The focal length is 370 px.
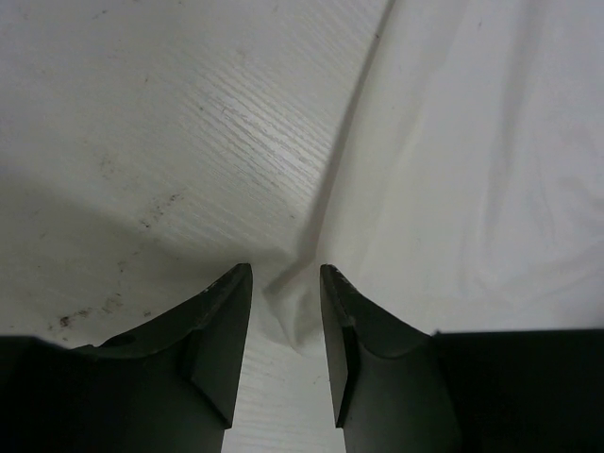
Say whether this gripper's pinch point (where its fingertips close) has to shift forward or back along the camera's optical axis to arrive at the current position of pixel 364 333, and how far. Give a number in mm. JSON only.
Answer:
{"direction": "back", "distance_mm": 73}

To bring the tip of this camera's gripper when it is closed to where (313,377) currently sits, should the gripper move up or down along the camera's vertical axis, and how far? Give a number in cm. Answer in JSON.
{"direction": "down", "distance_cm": 5.7}

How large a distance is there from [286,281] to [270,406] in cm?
6.4

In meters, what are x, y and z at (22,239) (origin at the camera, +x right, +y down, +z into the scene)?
(-0.087, 0.002, 0.115)

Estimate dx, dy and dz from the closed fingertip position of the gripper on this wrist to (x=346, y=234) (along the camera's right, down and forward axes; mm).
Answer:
(29, -15, 23)

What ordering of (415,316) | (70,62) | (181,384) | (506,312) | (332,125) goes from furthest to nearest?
(506,312) > (415,316) > (332,125) > (70,62) > (181,384)

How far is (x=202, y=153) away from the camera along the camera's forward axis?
5.28 inches

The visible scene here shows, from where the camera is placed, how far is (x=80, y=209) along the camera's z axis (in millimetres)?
121

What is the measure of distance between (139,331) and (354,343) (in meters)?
0.047

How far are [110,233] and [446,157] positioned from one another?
16.1 centimetres

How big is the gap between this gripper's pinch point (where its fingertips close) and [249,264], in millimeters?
14

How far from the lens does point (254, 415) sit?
17.5 centimetres

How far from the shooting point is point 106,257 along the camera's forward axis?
0.128 metres

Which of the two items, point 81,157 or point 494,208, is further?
point 494,208

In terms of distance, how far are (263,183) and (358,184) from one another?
4.6 cm

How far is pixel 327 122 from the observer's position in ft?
0.505

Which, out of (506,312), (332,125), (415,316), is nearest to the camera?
(332,125)

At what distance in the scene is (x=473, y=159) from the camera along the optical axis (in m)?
0.199

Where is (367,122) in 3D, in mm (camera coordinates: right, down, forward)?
(32, -49, 163)

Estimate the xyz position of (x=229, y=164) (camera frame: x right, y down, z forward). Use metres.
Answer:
(-0.025, -0.025, 0.140)

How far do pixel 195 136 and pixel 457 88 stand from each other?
13.2 centimetres

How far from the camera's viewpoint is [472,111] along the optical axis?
19.0 centimetres

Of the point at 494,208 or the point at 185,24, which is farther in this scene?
the point at 494,208

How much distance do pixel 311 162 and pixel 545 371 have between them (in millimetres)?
132

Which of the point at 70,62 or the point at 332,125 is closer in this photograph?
the point at 70,62

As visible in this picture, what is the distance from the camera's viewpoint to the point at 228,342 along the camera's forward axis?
10.7 centimetres

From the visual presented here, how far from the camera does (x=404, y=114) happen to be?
171 mm
